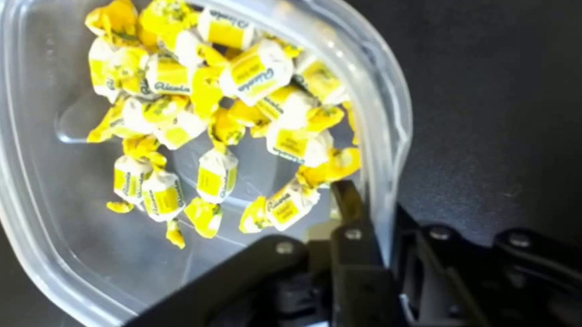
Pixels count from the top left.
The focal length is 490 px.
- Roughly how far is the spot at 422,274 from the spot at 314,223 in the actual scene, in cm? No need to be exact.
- Estimated: 10 centimetres.
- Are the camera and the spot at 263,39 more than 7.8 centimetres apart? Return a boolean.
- True
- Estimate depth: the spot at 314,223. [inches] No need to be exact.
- It's about 9 inches away.
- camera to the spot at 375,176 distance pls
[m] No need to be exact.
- The depth is 0.15 metres.
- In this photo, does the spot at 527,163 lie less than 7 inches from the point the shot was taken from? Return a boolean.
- False
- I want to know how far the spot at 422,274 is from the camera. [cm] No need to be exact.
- Its depth is about 13 centimetres.
